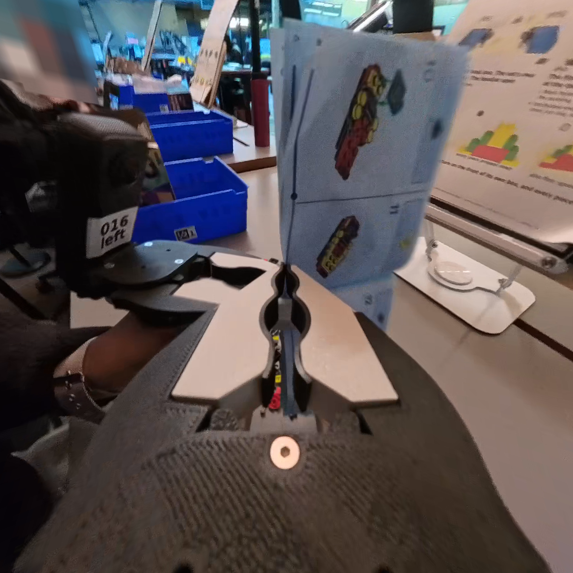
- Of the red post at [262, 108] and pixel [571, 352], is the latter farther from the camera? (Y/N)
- N.
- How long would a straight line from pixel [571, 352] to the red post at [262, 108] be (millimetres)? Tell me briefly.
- The actual distance between pixel [571, 352] and the red post at [262, 108] is close to 1019 millimetres.
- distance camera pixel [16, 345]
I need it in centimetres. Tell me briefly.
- Measured from the camera, pixel [16, 345] is 17.4 centimetres away.
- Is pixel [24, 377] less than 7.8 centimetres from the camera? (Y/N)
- N.
